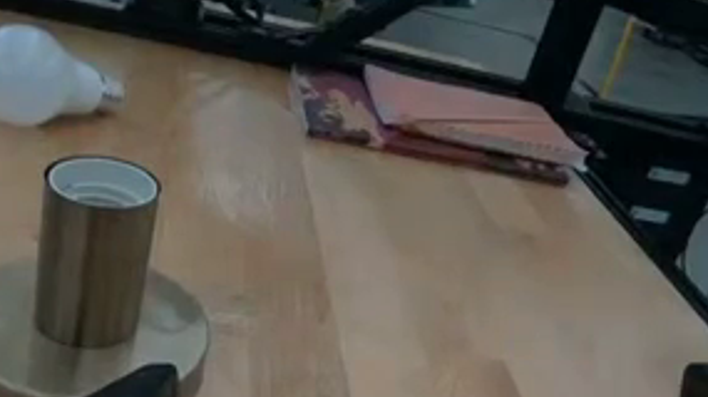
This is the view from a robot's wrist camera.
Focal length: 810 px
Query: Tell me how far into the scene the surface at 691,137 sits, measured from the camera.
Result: 85.4 cm
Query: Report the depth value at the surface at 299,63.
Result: 71.6 cm
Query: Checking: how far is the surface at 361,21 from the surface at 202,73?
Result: 17.8 cm
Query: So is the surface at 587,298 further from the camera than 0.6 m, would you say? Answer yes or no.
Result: no
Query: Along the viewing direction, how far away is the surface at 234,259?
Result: 41.1 cm
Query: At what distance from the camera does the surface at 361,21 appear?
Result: 74.5 cm
